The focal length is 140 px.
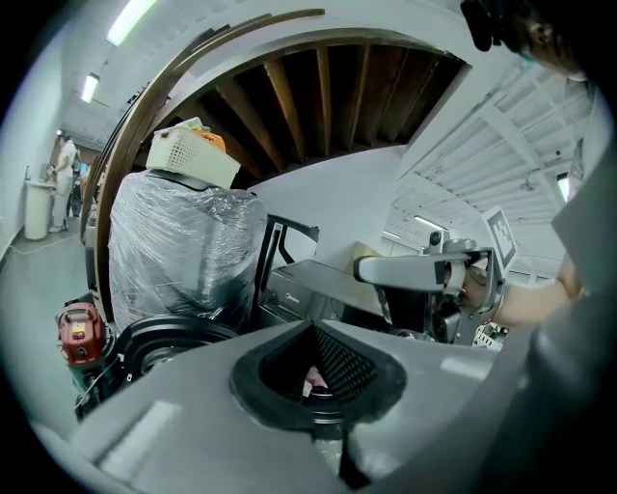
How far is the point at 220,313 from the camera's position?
46.0 cm

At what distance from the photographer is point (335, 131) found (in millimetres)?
1189

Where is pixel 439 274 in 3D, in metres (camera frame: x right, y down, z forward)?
(0.098, 0.019, 0.087)

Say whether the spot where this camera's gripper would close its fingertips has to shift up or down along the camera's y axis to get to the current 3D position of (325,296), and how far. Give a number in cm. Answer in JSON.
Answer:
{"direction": "down", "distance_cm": 8.5}

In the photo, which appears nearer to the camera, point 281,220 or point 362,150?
point 281,220

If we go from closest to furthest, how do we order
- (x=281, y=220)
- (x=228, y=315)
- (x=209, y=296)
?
(x=209, y=296)
(x=228, y=315)
(x=281, y=220)

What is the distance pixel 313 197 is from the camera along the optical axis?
5.064ft

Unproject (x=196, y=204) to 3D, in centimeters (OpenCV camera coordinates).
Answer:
(-31.2, -12.6, 33.4)

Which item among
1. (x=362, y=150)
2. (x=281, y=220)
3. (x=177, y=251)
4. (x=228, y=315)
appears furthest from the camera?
(x=362, y=150)

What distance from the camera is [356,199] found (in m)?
1.539

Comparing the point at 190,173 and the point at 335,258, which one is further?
the point at 335,258

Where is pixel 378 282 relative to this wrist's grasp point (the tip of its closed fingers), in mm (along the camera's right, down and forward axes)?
(48, -27, -1)

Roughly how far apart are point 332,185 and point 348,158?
37.6 centimetres

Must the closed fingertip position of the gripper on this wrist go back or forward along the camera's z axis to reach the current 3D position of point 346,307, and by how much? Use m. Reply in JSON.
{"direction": "forward", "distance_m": 0.285}

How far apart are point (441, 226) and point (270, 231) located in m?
3.853

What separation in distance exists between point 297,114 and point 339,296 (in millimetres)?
1297

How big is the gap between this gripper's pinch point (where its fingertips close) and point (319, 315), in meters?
0.337

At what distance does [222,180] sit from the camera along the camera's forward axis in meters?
0.530

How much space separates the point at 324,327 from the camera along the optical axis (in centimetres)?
9.4

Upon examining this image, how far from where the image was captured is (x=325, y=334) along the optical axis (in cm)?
8.9

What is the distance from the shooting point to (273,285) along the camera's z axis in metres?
0.463

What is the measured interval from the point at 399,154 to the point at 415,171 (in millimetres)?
650

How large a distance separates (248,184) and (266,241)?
2.926 feet

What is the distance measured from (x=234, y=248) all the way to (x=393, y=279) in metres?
0.489

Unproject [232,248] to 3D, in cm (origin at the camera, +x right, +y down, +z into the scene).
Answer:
(-25.9, -0.4, 46.1)

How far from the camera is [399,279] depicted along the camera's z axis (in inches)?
4.00
